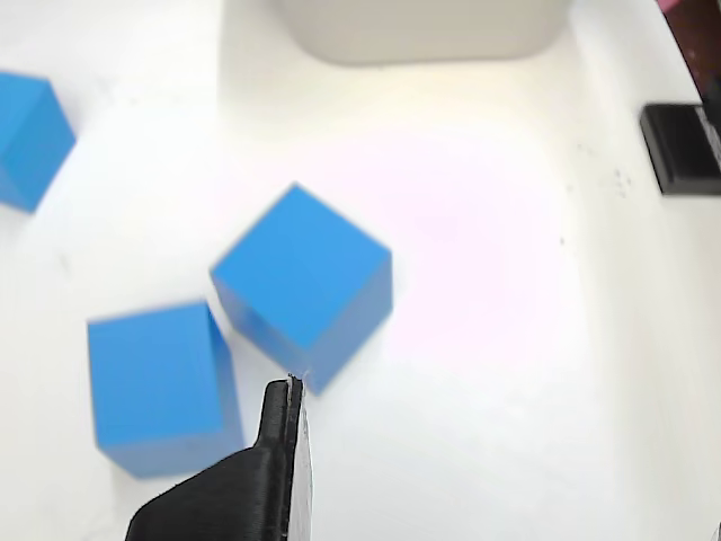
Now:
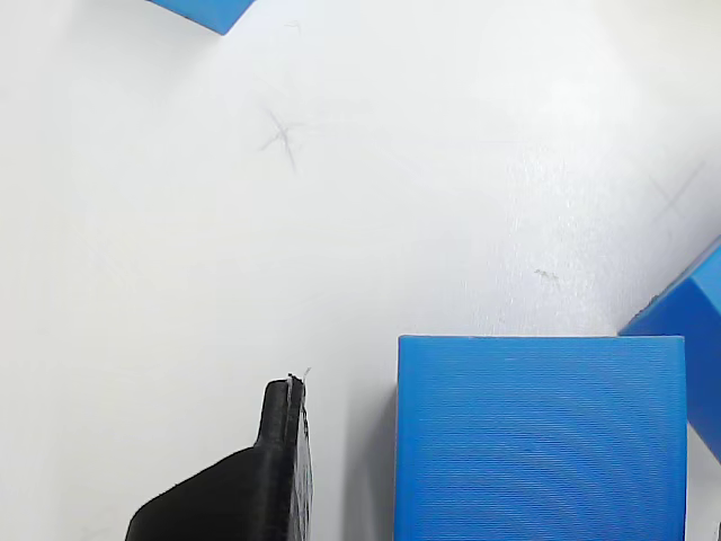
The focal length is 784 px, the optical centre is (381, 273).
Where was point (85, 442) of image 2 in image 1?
out of view
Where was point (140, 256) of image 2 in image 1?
[8, 321]
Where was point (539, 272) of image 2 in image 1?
[178, 295]
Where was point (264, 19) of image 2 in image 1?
[53, 202]
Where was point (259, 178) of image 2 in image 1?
[55, 278]
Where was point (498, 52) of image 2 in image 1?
[160, 195]
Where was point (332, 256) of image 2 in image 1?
[87, 306]
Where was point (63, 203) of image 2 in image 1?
out of view
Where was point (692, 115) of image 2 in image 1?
[264, 200]
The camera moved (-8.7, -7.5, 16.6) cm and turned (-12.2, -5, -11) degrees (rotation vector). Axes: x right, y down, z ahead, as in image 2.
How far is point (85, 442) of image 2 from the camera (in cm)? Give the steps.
Match in image 1: out of view, so can't triangulate
Depth by eye ≈ 15.7 cm
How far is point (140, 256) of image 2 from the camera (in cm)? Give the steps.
Match in image 1: (8, 321)
Lens distortion: too large to triangulate
Depth by eye ≈ 16.9 cm
